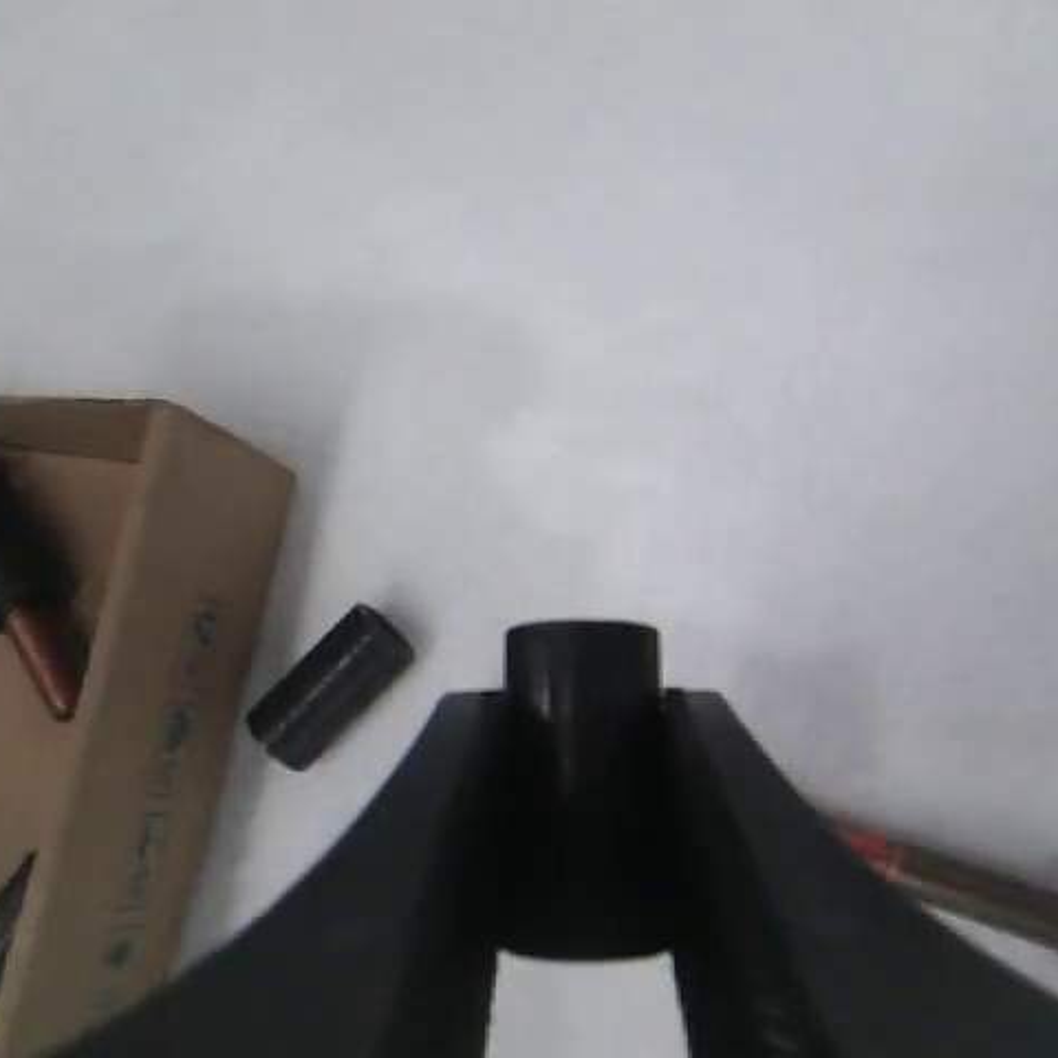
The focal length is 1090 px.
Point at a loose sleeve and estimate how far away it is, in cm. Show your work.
Position in the image: (329, 684)
Opposite edges: (266, 751), (394, 623)
Apparent span = √((394 - 266)² + (751 - 623)²) = 181 px
True span ≈ 3.7 cm
Distance = focal length · true span / apparent span = 1090 · 3.7 / 181 = 22.3 cm
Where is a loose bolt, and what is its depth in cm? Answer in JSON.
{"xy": [1008, 904], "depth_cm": 20.0}
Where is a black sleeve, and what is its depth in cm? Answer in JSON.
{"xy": [580, 827], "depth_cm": 10.5}
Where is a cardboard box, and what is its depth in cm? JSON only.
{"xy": [137, 640], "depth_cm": 20.9}
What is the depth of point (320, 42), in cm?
28.6
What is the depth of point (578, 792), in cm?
10.6
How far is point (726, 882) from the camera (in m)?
0.082
